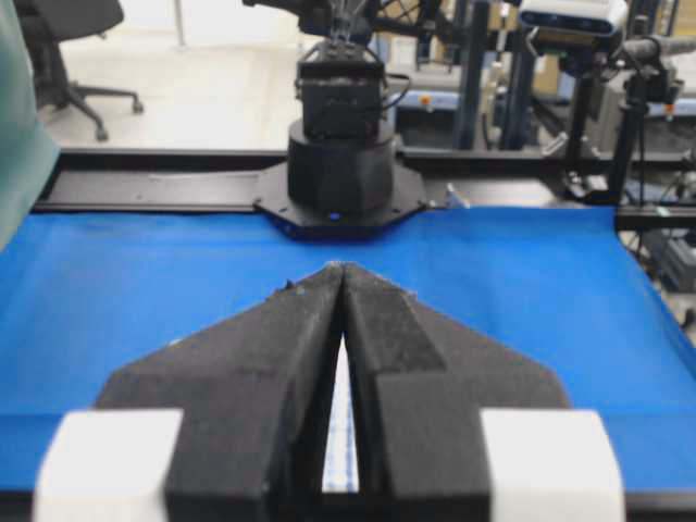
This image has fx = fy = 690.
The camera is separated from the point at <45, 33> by 2.85 m.
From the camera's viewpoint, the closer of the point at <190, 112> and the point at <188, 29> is the point at <190, 112>.
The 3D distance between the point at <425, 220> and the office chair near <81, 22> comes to 2.65 m.
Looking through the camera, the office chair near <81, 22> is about 2.96 m away.
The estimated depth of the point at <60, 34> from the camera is 2.88 m.
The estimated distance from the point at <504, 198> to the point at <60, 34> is 2.57 m.
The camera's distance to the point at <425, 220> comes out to 0.81 m.
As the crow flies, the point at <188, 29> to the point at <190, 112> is 1.28 m.
